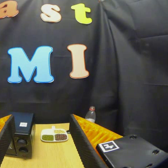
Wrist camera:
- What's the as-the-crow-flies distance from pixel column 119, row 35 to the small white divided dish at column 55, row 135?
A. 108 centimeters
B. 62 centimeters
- A
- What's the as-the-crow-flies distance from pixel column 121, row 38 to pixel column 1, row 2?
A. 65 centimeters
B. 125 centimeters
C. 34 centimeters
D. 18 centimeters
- B
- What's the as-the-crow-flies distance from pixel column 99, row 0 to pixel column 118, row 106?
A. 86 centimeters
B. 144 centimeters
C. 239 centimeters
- B
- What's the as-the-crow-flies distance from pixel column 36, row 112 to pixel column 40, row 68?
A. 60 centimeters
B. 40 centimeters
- B
